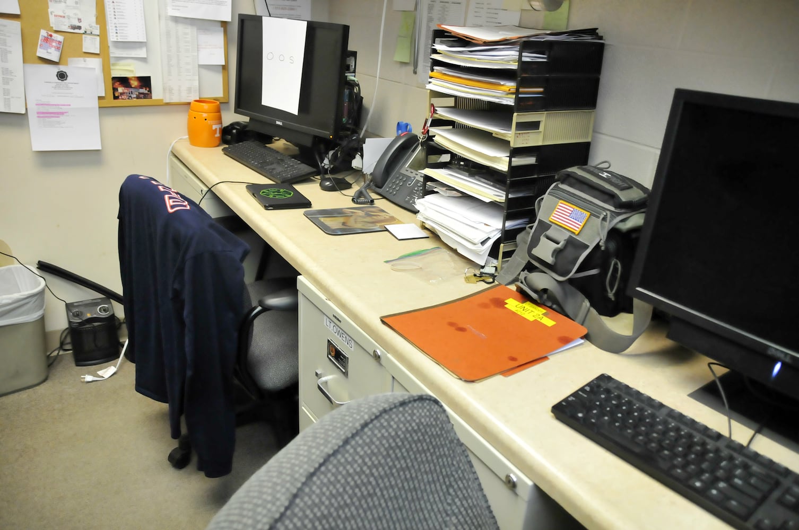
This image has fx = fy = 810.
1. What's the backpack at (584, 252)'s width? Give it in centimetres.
23
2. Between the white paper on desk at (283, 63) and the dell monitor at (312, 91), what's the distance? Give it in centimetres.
15
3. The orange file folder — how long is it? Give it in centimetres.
36
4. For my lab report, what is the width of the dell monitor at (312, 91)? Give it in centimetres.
44
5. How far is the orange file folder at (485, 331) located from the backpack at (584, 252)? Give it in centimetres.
24
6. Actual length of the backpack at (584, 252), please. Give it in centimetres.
33
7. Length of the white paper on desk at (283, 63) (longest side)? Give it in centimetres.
26
